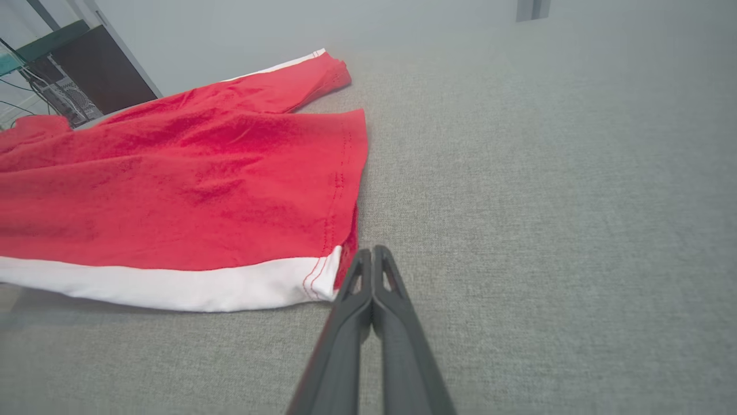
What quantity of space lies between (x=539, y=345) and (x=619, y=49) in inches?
10.49

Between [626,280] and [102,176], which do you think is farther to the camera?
[102,176]

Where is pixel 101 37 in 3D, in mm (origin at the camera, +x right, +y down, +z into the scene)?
(-1231, -899, 1248)

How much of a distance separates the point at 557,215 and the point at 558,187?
0.064ft

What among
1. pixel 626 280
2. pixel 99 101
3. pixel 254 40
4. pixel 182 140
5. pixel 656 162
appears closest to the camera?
pixel 626 280

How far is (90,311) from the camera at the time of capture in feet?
0.600

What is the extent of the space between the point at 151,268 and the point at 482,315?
0.190 m

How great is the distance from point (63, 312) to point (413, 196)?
0.252m

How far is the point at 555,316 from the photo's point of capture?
0.379 feet

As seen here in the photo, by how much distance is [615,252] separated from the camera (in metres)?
0.124

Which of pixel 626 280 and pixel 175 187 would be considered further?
pixel 175 187

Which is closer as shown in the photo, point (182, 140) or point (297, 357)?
point (297, 357)

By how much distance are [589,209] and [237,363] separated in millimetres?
190

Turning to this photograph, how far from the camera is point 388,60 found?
0.307m

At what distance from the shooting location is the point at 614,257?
123 millimetres

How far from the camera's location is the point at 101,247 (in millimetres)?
182

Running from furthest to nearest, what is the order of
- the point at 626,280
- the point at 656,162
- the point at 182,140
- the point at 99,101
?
the point at 99,101
the point at 182,140
the point at 656,162
the point at 626,280

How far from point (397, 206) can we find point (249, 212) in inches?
3.64

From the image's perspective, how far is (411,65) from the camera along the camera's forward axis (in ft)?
0.924

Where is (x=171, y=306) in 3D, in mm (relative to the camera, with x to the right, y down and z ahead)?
(-113, 43, 162)

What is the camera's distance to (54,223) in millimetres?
183

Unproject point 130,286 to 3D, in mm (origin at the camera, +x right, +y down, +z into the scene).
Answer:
(-143, 33, 168)

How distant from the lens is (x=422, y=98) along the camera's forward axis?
23.2cm
